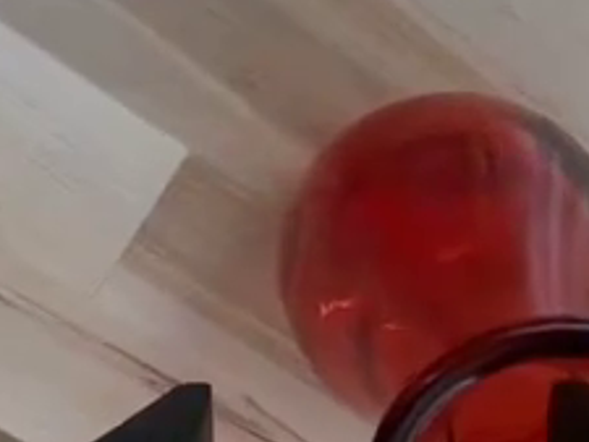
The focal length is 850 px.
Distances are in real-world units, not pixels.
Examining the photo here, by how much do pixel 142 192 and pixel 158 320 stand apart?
3.2 cm

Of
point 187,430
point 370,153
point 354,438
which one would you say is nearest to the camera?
point 187,430

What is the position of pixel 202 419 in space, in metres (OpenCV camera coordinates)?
(-0.010, 0.023, 0.095)

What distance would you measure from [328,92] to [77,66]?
0.055m

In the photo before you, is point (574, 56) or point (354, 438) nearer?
point (574, 56)

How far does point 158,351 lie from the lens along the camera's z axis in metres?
0.206

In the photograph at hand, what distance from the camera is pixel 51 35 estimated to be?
0.606 feet

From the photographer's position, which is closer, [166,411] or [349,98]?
[166,411]

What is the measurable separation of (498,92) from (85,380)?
120mm

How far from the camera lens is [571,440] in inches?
3.77

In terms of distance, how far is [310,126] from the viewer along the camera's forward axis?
0.619ft

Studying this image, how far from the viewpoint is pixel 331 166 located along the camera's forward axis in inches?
7.37

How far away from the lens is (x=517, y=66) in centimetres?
18.4

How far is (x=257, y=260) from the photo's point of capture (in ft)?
0.651

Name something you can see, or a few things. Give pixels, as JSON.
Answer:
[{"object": "red vase", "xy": [462, 257]}]

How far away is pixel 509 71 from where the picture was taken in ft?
0.604

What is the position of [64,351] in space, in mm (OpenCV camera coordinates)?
(-56, 32, 206)

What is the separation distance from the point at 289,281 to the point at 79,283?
0.050 meters
